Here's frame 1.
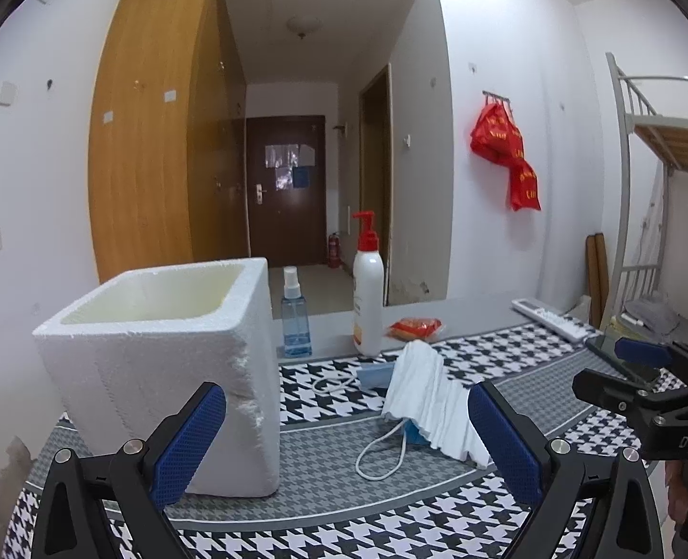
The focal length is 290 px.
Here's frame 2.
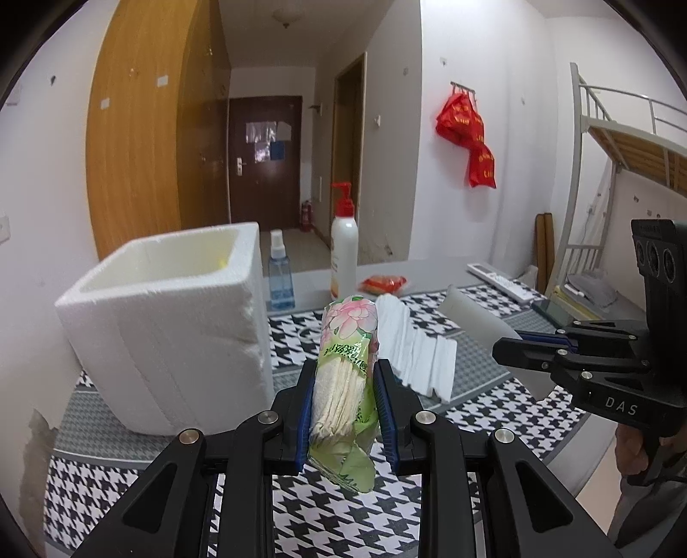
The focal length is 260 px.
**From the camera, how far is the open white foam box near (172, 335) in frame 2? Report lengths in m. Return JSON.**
{"answer_m": 0.15}

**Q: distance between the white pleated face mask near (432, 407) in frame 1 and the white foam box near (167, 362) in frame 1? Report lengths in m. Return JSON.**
{"answer_m": 0.24}

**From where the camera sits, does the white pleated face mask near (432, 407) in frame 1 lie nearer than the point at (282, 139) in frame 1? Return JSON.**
{"answer": true}

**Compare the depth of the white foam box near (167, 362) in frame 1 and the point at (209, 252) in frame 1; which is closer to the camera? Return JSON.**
{"answer": "white foam box near (167, 362) in frame 1"}

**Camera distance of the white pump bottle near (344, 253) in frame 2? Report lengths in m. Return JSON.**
{"answer_m": 0.39}

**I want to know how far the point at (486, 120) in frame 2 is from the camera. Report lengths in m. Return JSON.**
{"answer_m": 1.24}

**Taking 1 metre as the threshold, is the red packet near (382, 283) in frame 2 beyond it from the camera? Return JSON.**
{"answer": false}

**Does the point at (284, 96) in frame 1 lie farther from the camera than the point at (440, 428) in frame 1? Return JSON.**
{"answer": true}

